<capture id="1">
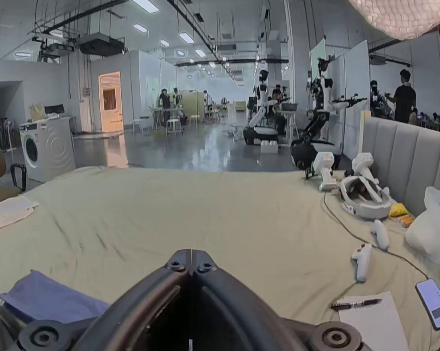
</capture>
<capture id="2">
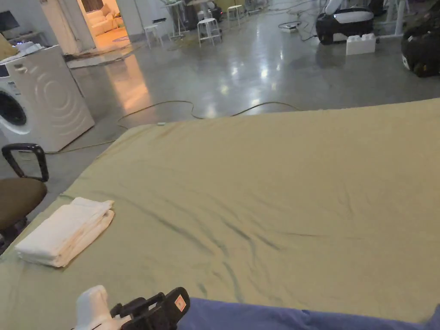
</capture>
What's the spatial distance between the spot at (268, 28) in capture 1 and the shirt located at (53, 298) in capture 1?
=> ~8.37 metres
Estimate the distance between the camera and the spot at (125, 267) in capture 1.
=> ~0.50 metres
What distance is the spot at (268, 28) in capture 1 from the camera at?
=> ~6.25 metres
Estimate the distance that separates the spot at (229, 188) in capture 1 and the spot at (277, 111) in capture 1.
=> ~3.47 metres
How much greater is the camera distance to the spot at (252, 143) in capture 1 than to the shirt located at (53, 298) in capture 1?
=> ~3.89 metres
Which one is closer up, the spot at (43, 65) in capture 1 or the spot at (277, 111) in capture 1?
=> the spot at (277, 111) in capture 1
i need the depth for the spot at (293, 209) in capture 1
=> ~0.81 metres
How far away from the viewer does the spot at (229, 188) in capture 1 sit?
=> ~1.03 metres
